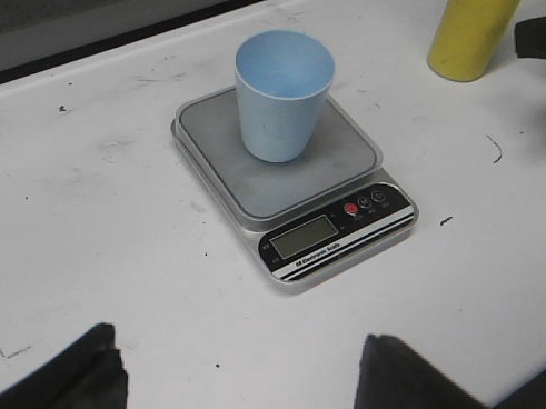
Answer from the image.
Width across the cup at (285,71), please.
about 6.6 cm
